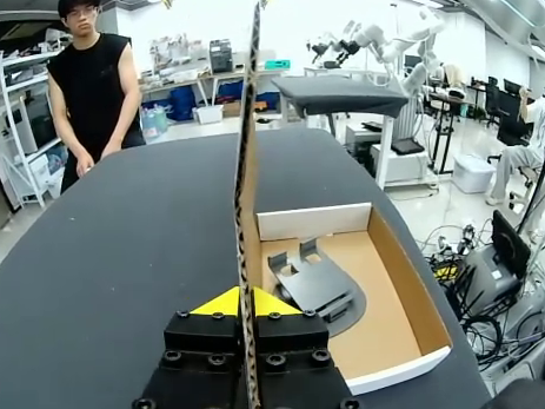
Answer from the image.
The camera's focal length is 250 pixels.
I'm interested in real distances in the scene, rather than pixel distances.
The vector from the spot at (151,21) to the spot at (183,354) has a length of 546.2 centimetres.
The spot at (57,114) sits 76.6 centimetres from the camera.
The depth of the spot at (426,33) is 93.7 centimetres.
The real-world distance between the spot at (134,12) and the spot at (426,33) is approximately 516.8 centimetres.
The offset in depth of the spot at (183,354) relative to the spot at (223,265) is -19.6 centimetres.
